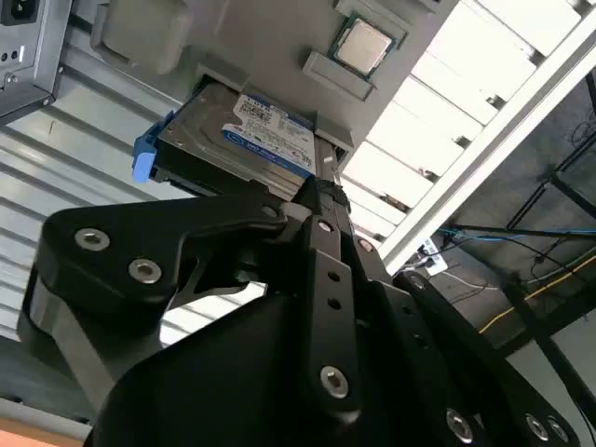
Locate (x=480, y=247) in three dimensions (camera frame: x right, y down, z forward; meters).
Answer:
(0.678, 0.094, 1.356)

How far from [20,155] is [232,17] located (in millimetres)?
238

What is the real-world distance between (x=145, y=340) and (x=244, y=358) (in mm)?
20

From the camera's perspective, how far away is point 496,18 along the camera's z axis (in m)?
0.270

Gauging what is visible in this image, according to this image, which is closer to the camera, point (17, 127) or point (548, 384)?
point (17, 127)

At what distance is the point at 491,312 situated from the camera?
5.059ft

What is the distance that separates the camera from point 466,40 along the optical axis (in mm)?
278

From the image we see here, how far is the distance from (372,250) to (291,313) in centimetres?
5.1

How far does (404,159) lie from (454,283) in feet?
4.236

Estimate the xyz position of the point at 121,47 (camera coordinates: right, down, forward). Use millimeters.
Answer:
(-71, -71, 149)

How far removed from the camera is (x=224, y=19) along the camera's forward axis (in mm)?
266

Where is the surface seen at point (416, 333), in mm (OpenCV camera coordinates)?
(28, 26, 86)

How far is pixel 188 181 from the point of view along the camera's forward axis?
175 millimetres

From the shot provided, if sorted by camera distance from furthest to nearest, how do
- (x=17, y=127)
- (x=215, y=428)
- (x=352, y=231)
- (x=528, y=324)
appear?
(x=528, y=324), (x=17, y=127), (x=352, y=231), (x=215, y=428)

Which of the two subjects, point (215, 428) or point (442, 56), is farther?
point (442, 56)

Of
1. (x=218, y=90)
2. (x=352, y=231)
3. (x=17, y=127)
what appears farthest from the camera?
(x=17, y=127)

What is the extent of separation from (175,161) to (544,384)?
5.767ft

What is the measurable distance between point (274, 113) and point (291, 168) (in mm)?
79

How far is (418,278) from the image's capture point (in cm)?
12.1

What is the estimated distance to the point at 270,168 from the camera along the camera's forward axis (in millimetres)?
194

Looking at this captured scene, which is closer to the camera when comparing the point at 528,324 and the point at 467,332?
the point at 467,332

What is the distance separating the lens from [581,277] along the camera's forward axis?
1412mm

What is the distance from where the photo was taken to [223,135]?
195 mm
